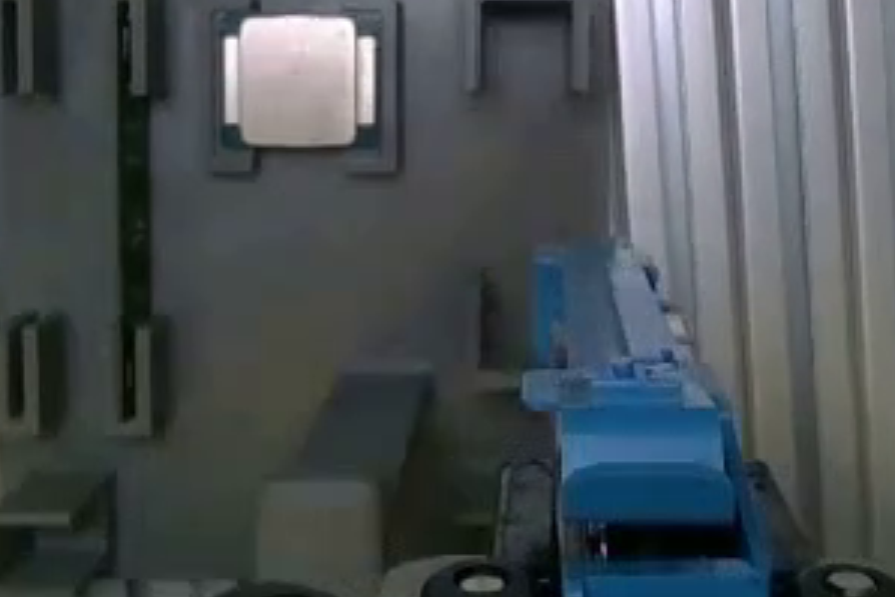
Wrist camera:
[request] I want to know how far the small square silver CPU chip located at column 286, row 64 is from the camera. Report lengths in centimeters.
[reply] ~38.2cm
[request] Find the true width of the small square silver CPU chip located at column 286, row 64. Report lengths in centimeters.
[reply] ~4.2cm
